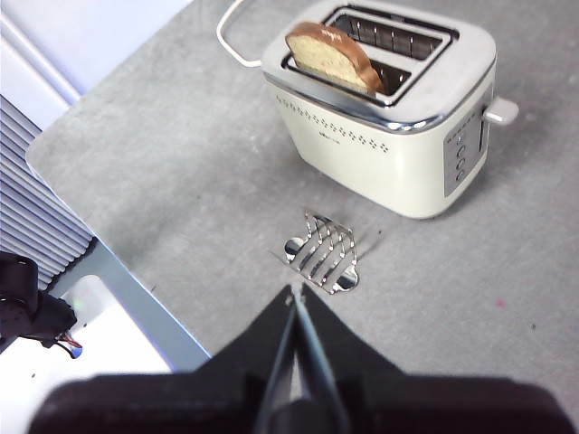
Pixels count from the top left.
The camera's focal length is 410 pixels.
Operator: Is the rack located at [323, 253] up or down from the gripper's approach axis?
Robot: Move down.
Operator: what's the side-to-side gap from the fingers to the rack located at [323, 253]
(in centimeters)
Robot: It's 3.5 cm to the right.
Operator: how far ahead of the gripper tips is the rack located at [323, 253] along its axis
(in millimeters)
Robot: I'd say 373 mm.
